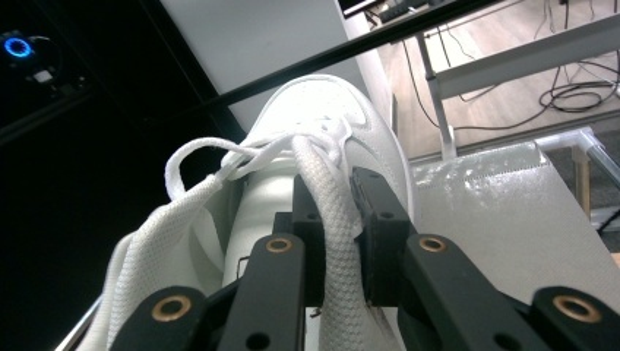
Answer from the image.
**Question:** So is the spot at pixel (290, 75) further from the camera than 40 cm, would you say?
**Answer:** yes

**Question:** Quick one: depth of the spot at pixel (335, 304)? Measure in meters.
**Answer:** Around 0.08 m.

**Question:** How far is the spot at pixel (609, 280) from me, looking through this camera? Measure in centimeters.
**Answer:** The camera is 16 cm from the spot at pixel (609, 280).

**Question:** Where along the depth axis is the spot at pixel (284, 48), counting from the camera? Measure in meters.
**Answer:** It's about 1.50 m away.

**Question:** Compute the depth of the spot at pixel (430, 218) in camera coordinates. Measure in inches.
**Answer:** Its depth is about 10 in.

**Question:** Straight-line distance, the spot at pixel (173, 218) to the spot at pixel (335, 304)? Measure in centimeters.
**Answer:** Around 6 cm.

